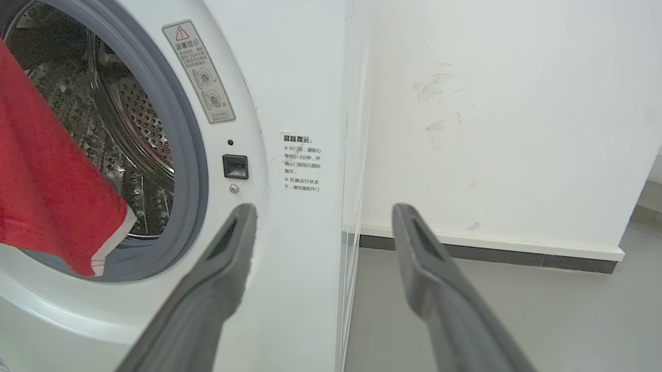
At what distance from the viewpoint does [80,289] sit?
41.8cm

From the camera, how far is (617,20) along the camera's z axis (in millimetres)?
689

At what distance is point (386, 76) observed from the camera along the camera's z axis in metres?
0.815

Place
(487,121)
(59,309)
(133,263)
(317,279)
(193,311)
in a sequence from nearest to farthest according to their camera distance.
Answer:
1. (193,311)
2. (317,279)
3. (133,263)
4. (59,309)
5. (487,121)

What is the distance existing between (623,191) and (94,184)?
1052 mm

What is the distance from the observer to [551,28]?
716 millimetres

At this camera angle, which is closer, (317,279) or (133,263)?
(317,279)

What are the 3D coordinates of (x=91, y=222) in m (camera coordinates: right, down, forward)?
(-0.211, 0.033, 0.288)

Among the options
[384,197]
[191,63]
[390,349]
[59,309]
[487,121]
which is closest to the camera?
[191,63]

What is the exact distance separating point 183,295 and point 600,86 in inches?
36.91

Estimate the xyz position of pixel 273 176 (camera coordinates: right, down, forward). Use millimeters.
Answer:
(-48, -7, 280)

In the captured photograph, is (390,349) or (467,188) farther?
(467,188)

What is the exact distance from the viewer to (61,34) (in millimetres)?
578

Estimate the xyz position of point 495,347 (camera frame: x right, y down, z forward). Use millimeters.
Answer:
(32, 31, 65)

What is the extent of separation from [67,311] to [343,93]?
0.472 meters

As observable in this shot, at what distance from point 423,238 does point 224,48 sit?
0.228 meters

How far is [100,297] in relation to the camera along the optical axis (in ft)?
1.364

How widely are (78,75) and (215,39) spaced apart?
592mm

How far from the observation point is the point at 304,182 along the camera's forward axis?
0.279 metres

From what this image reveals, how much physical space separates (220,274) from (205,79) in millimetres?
237

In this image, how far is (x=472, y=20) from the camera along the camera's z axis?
73.9 cm

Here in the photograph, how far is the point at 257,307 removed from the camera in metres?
0.347
